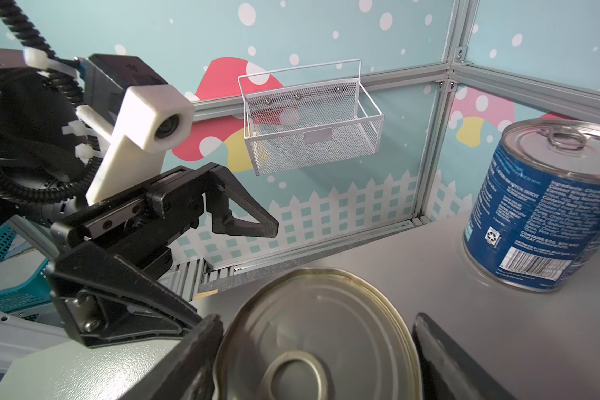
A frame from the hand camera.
[INFO] the navy can horizontal side vs hand: right
[INFO] gripper advance to level with the navy can: 0.068 meters
